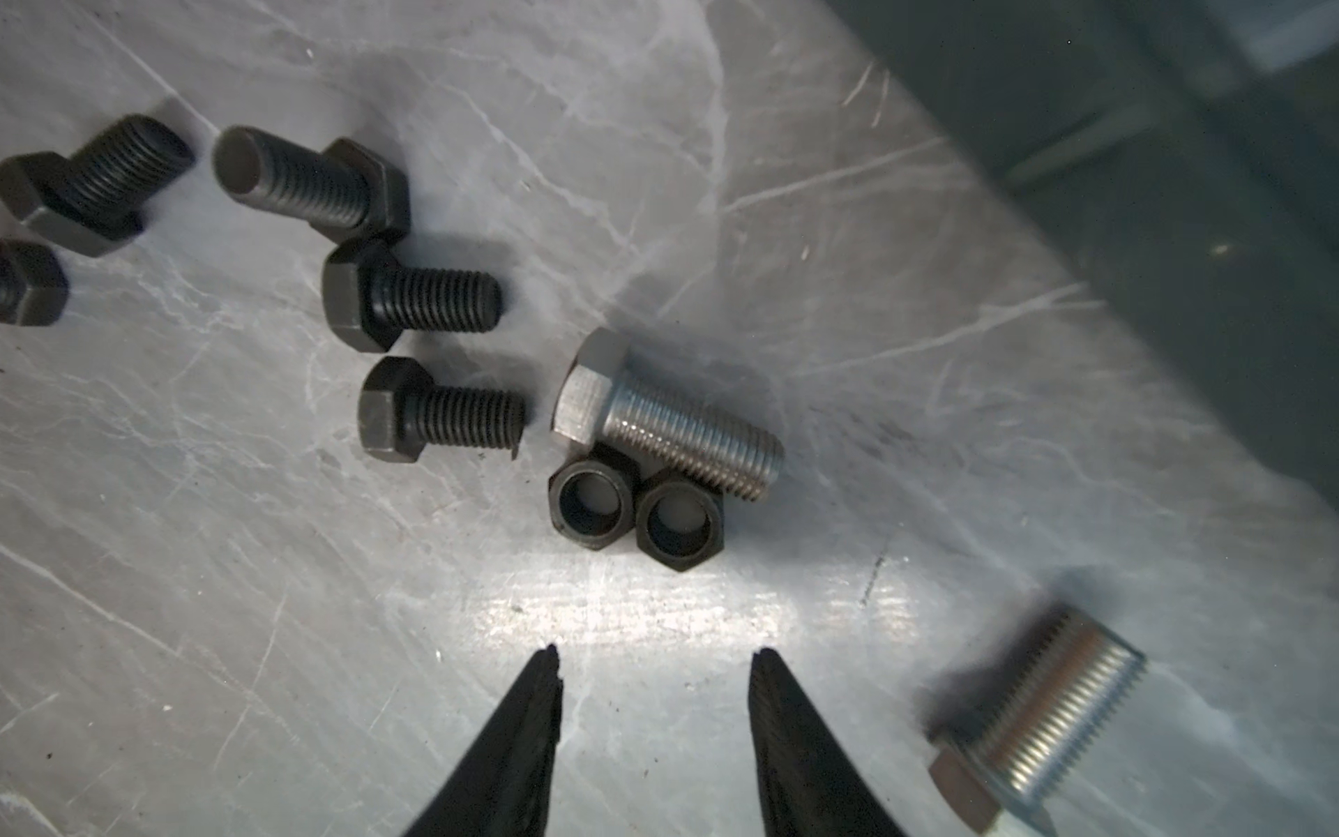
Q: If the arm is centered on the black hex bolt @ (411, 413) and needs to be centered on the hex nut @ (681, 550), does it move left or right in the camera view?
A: Right
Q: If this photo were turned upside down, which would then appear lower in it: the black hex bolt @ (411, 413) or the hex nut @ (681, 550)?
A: The black hex bolt
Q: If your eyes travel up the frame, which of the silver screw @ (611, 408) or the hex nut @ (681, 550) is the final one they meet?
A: The silver screw
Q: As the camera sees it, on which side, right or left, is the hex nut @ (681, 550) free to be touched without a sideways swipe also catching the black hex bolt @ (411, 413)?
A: Right
